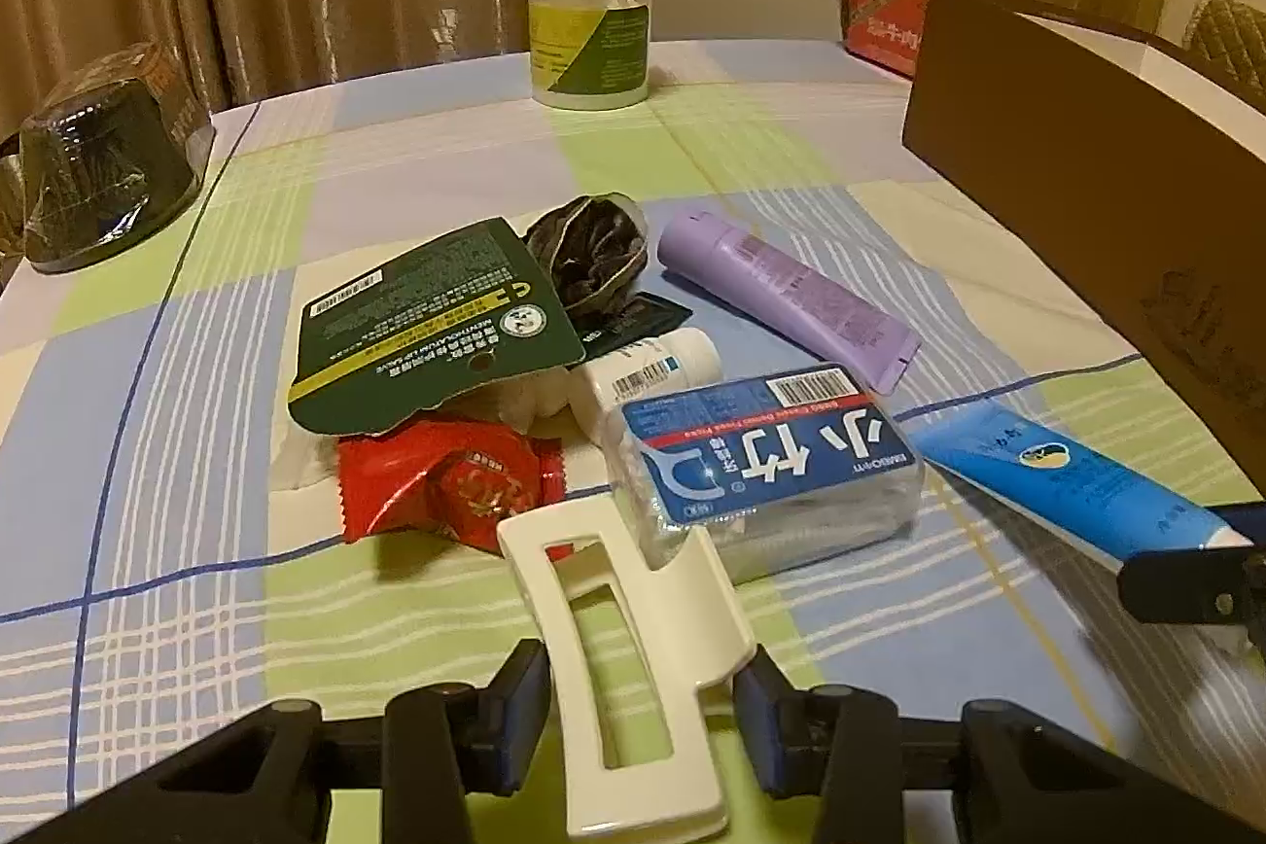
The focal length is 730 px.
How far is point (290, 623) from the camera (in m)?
0.188
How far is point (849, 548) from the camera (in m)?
0.211
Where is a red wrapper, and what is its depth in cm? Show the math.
Location: (451, 478)
Endpoints: (445, 536), (454, 418)
Span in the image = √((454 − 445)² + (536 − 418)²) = 118 px
Physical span ≈ 3.4 cm
Distance = focal length × physical span / span in the image = 730 × 3.4 / 118 = 21.0 cm
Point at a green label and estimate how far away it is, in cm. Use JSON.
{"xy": [462, 311], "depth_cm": 22.1}
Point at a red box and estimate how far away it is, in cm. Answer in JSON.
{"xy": [883, 4], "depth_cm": 47.9}
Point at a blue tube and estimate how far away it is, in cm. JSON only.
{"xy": [1105, 509], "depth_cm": 17.3}
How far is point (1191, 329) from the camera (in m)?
0.251
